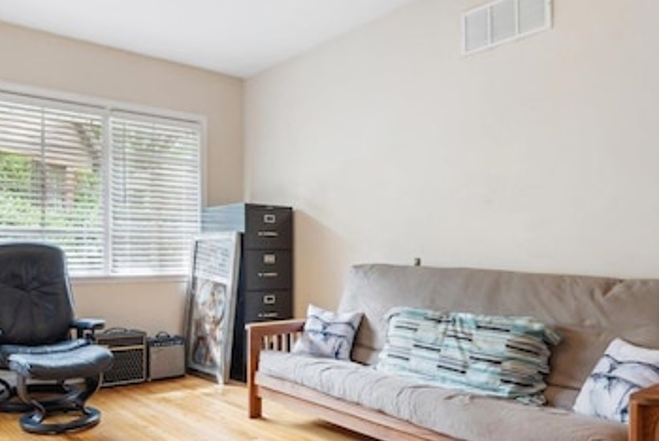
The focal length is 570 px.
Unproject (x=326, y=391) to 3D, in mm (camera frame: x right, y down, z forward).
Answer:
(-21, 866, 2852)

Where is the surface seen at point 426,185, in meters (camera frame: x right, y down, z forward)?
(0.58, -0.20, 3.67)

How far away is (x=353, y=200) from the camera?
4122 millimetres

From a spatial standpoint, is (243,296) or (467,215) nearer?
(467,215)

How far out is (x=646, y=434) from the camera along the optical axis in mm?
1852

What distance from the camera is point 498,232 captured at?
3.31 meters

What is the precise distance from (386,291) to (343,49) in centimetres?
187

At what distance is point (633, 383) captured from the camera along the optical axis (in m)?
2.21

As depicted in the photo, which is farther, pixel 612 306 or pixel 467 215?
pixel 467 215

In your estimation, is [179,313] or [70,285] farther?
[179,313]

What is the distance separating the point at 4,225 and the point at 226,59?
2161 millimetres

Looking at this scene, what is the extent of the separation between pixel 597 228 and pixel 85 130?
347cm

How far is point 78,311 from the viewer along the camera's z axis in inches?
161

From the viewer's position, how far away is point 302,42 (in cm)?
441

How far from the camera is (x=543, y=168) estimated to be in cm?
316

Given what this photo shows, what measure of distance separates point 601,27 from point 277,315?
2755 mm

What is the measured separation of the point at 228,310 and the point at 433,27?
2.34 metres

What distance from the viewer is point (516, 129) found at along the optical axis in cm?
327

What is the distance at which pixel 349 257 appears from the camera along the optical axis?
412 cm

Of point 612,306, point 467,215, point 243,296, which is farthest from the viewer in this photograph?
point 243,296

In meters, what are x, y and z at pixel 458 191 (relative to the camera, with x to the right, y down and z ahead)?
(0.74, -0.16, 3.50)

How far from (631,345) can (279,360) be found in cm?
169

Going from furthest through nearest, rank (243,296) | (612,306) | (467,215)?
(243,296), (467,215), (612,306)
